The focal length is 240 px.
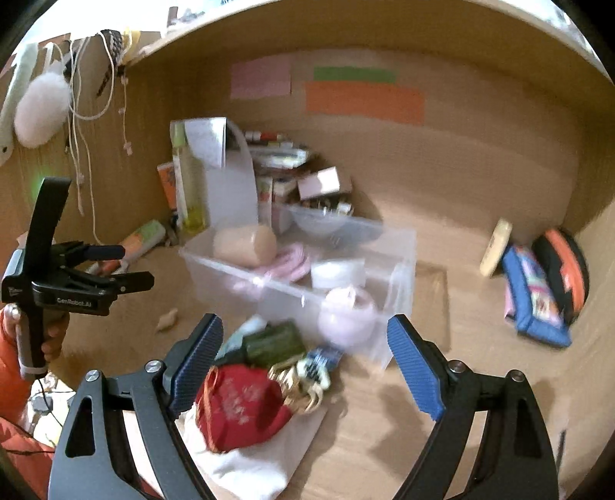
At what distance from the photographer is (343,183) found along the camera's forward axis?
1.225 feet

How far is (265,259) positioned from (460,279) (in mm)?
307

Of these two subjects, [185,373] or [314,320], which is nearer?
[185,373]

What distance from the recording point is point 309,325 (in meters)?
0.229

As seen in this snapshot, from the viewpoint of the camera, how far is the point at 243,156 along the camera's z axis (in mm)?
330

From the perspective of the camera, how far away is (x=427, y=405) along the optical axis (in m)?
0.062

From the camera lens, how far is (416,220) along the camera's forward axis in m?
0.392

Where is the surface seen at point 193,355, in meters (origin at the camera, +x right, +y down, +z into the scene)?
(-0.041, 0.037, 0.076)

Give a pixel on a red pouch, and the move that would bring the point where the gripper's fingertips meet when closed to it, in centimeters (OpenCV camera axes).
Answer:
(240,408), offset (-4.5, 6.8, 0.6)

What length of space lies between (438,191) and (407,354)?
35.4cm

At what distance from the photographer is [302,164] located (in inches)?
15.09

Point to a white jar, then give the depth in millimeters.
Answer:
[336,271], 252 millimeters

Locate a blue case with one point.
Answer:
(534, 300)

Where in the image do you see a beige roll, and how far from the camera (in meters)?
(246, 244), 0.280 meters

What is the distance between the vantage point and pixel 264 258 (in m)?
0.293

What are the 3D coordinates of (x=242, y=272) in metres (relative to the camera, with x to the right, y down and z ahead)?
(-0.059, 0.016, 0.224)

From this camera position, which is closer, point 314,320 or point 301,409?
point 301,409

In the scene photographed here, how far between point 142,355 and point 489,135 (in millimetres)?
571

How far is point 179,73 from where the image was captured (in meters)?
0.344

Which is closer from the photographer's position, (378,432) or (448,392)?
(448,392)

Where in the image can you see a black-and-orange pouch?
(562, 269)

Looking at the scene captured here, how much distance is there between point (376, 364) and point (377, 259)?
0.159 meters

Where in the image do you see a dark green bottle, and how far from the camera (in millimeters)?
[275, 342], 201 millimeters
